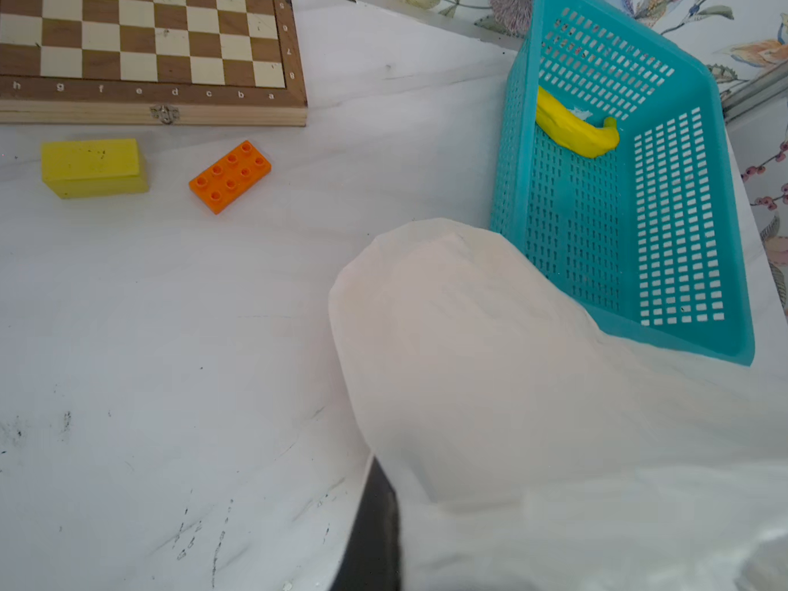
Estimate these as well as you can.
[request] For the orange block @ column 242, row 167 and the chessboard @ column 86, row 42, which is farther from the gripper's fingertips? Return JSON.
[reply] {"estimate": "chessboard"}
[request] To narrow the gripper's gap from the yellow block @ column 97, row 167, is a move to the left or to the right needed? Return JSON.
[reply] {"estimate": "left"}
[request] Which vertical direction in image space decreases the gripper's distance from the yellow block @ column 97, row 167? Return JSON.
[reply] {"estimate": "up"}
